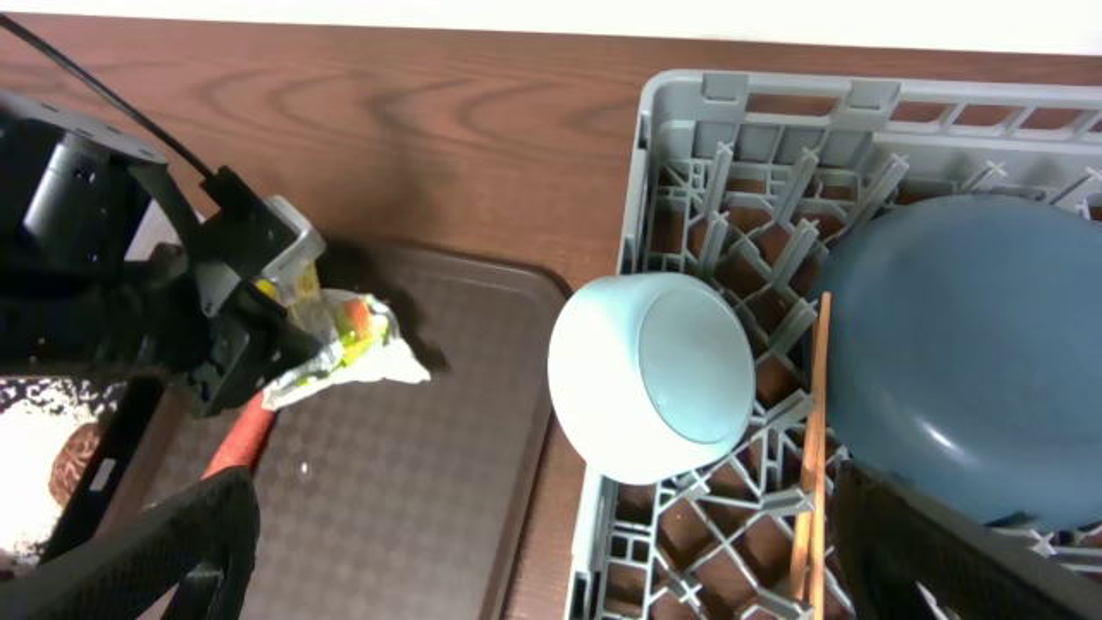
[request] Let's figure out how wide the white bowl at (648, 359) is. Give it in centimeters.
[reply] 10.8
